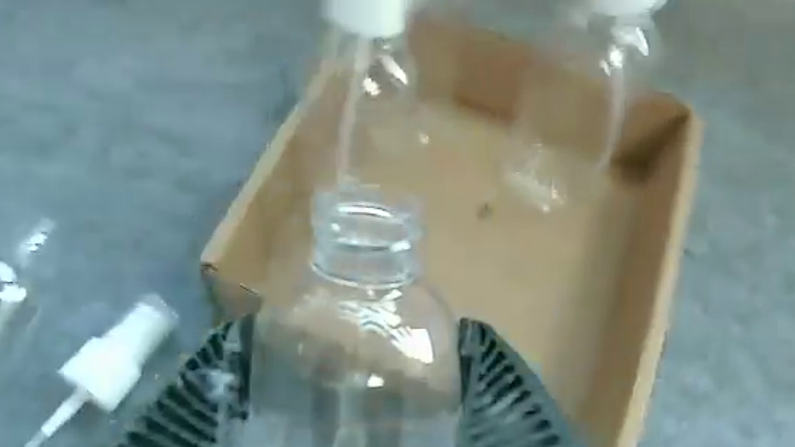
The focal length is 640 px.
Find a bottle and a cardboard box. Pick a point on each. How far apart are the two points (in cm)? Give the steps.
Bottle: at (566, 130), depth ≈ 25.3 cm
Cardboard box: at (576, 285), depth ≈ 26.2 cm
Offset in the image plane ≈ 6.2 cm
Depth offset = 26.2 - 25.3 = 0.9 cm
Total distance = sqrt(offset in the image plane^2 + depth offset^2) = sqrt(6.2^2 + 0.9^2) = 6.3 cm
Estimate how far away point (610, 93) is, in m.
0.223
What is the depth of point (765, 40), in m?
0.345
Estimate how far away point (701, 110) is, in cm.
31.7
